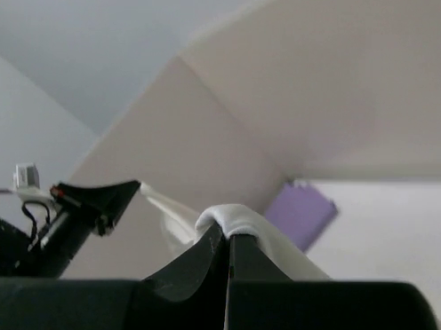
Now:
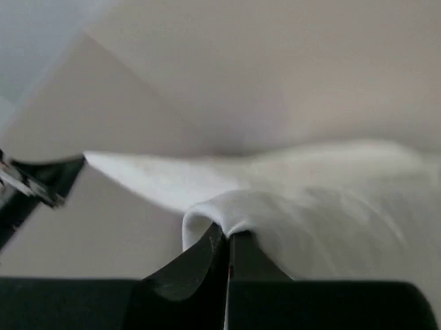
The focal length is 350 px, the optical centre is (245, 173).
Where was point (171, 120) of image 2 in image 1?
[248, 146]
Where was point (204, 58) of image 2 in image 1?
[300, 92]
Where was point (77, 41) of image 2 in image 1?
[184, 70]
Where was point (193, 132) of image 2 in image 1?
[265, 160]
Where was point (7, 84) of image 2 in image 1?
[98, 104]
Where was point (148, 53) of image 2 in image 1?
[246, 85]
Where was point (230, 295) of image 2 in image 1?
on the gripper
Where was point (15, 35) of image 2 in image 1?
[126, 62]
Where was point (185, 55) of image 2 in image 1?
[282, 88]
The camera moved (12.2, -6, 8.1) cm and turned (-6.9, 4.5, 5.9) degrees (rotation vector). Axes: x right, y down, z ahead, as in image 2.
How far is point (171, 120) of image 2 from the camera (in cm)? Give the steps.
Same point in image 1: (248, 146)
Lens distortion: small
Corrected for the turn = (248, 146) rotated by (6.9, -4.5, -5.9) degrees = (215, 104)
Parallax in x = 215 - 171 = 44 px
Pixels from centre = 215 - 245 = -30 px
Depth = (focal length · move right - pixels from centre · move ahead) / parallax = (350 · 12.2 - (-30) · 8.1) / 44 = (4270 - (-243)) / 44 = 4513 / 44 = 102.6 cm
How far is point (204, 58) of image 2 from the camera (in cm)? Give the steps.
Same point in image 1: (300, 92)
Lens distortion: small
Corrected for the turn = (300, 92) rotated by (6.9, -4.5, -5.9) degrees = (263, 43)
Parallax in x = 263 - 204 = 59 px
Pixels from centre = 263 - 245 = 18 px
Depth = (focal length · move right - pixels from centre · move ahead) / parallax = (350 · 12.2 - 18 · 8.1) / 59 = (4270 - 145.8) / 59 = 4124.2 / 59 = 69.9 cm
